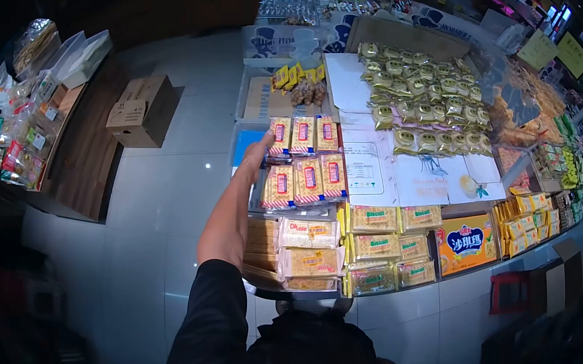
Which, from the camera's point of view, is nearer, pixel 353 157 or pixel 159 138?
pixel 353 157

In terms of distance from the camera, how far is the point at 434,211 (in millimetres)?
497

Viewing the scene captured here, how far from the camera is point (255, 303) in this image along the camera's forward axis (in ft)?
3.925

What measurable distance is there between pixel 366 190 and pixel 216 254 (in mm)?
356

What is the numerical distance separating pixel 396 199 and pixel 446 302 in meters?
1.246

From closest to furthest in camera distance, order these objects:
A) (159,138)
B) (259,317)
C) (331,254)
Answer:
(331,254)
(259,317)
(159,138)

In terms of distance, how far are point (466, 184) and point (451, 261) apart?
0.770 ft

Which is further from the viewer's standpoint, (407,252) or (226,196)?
(407,252)

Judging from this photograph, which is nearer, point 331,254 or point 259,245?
point 331,254

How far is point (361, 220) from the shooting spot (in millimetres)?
491

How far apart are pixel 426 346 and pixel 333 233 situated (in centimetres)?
130.6

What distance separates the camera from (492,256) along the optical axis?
21.23 inches

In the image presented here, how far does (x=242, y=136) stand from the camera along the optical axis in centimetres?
70.9

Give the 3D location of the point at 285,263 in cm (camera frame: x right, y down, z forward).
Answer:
(-1.3, 17.1, 47.7)

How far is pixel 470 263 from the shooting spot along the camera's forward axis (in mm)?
542

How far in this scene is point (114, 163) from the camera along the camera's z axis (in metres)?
1.436

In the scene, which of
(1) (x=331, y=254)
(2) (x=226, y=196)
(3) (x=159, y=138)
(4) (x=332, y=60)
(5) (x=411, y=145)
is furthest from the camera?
(3) (x=159, y=138)

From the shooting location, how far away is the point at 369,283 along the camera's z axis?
1.669ft

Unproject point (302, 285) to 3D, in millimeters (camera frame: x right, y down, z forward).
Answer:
(25, 262, 554)

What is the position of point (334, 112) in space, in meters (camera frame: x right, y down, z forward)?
(0.119, -0.192, 0.624)

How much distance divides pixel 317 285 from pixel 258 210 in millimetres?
249

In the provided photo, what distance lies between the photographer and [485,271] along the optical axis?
46.55 inches

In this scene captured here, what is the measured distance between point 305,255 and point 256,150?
260mm
